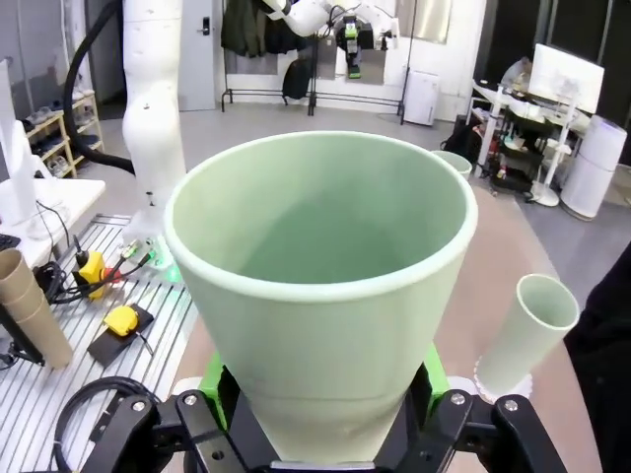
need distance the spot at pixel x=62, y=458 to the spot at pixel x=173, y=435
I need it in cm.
58.5 cm
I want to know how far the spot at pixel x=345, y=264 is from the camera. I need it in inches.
5.5 in
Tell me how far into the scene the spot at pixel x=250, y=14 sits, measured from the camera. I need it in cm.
299.3 cm
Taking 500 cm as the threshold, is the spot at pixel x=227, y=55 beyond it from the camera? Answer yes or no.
no
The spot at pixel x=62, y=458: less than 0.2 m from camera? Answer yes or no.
no
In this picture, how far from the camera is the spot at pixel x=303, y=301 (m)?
0.061 m
